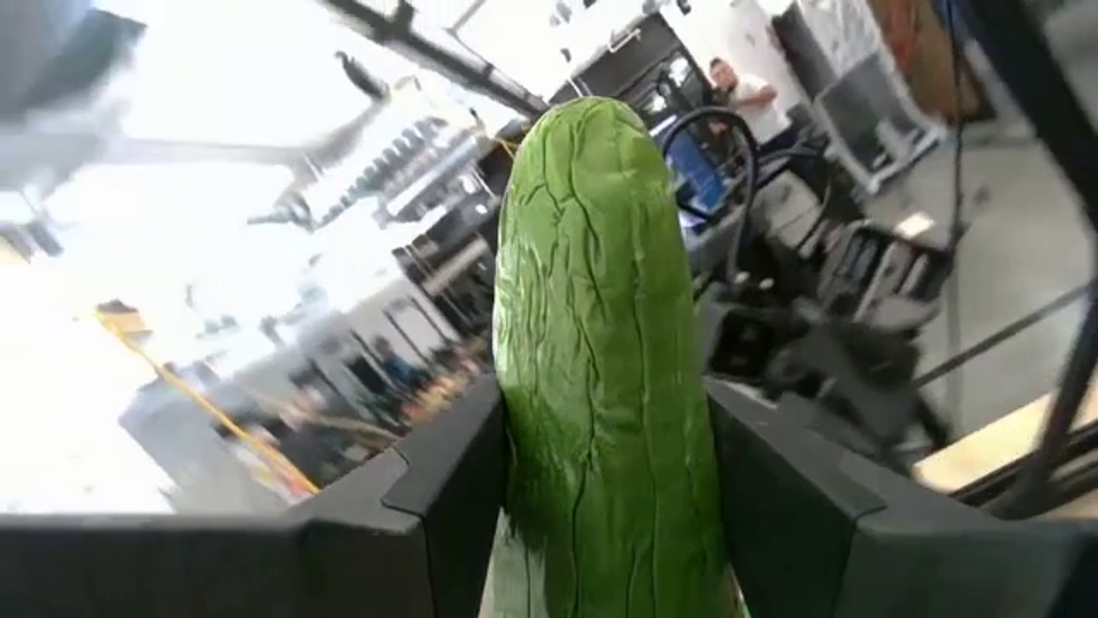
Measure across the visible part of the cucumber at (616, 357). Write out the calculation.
Real span ≈ 3.5 cm
Edge pixels: (496, 357), (697, 357)
Span in pixels = 697 - 496 = 201 px
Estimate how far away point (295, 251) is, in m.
4.649
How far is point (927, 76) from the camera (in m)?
3.756
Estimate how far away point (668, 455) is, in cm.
8.5
